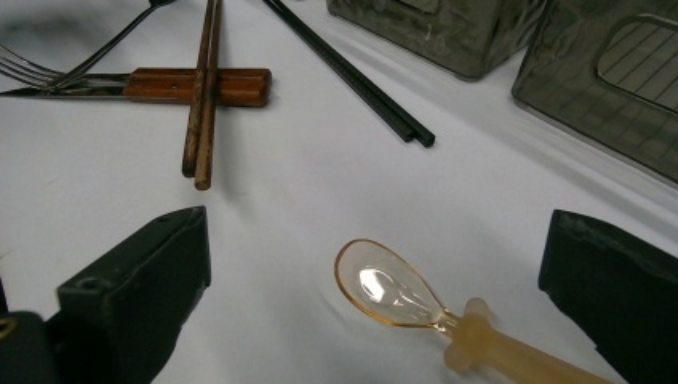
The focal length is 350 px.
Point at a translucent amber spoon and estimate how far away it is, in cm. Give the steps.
Location: (379, 282)
Endpoints: (444, 361), (483, 301)
Apparent size = √((483 − 444)² + (361 − 301)²) = 72 px
Real size ≈ 2.7 cm
Distance = focal length × real size / apparent size = 350 × 2.7 / 72 = 13.1 cm
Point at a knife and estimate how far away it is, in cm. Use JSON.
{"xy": [160, 85], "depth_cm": 22.5}
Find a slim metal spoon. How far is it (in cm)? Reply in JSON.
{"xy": [69, 77], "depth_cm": 25.1}
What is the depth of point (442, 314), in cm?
13.3
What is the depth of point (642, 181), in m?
0.162
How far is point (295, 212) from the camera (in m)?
0.168
